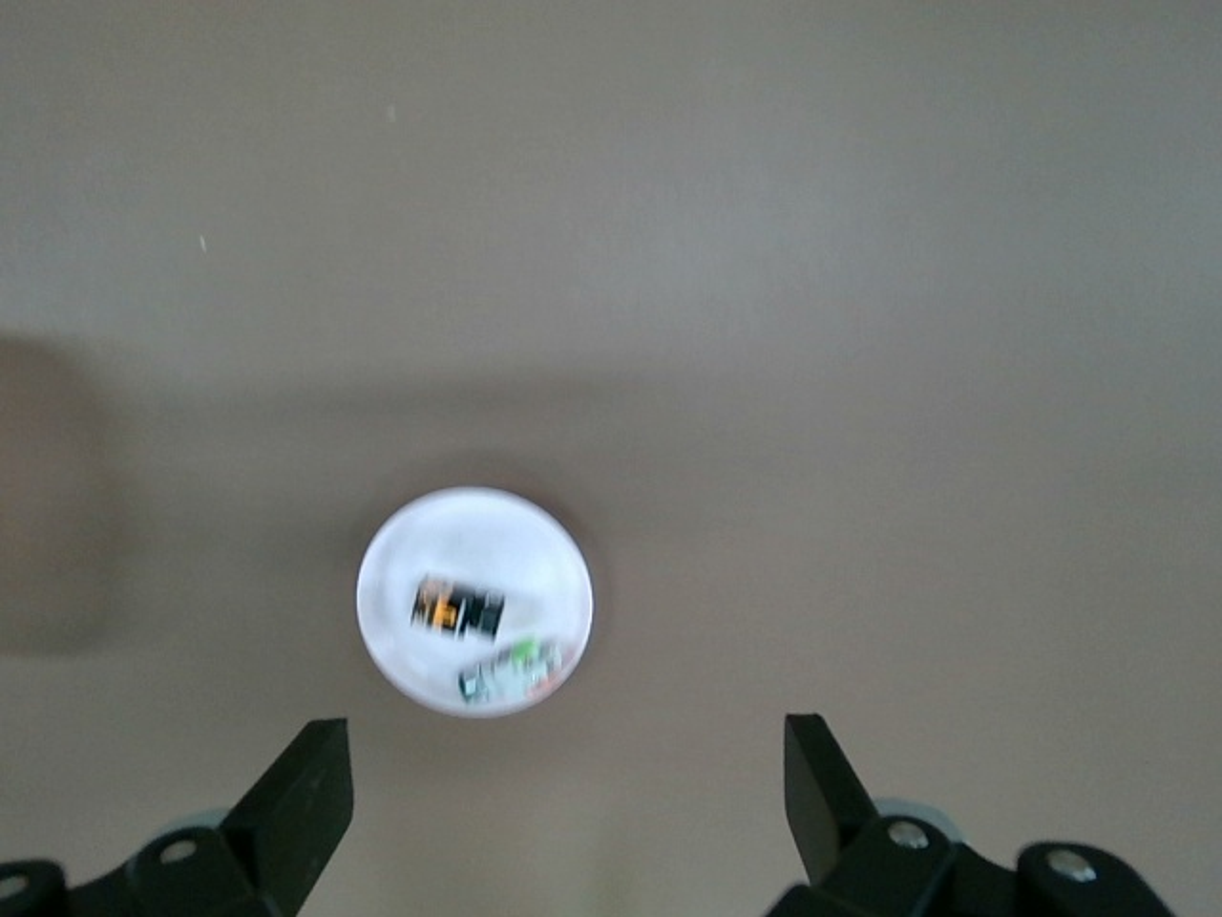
I'm wondering whether the plate at 390,554 is less wide than 10 cm. Answer yes or no.
Answer:
No
How far is it from the plate at 390,554 over to the switch at 455,606?
Answer:
It comes to 6.9 cm.
